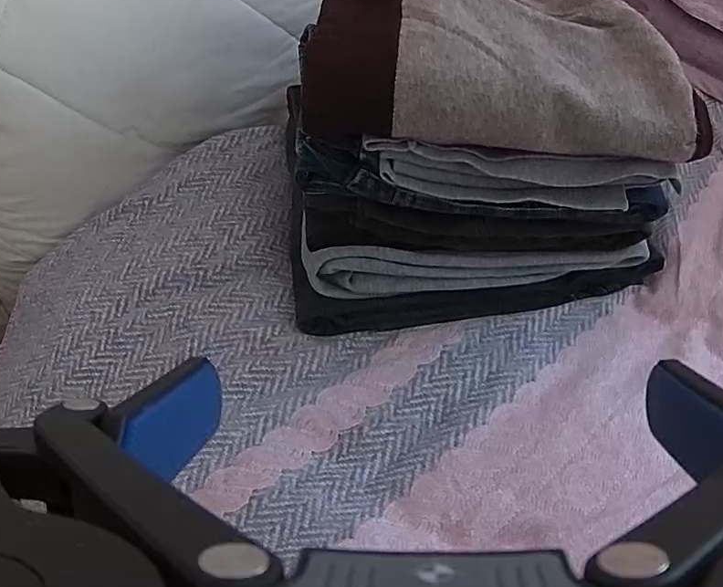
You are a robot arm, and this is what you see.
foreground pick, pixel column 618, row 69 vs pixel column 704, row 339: pixel column 618, row 69
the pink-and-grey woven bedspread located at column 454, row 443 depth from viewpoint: 48 centimetres
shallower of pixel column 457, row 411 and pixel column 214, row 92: pixel column 457, row 411
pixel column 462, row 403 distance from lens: 50 centimetres
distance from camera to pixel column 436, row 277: 53 centimetres
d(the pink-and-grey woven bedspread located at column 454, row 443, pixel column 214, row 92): 39 centimetres
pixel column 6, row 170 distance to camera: 55 centimetres
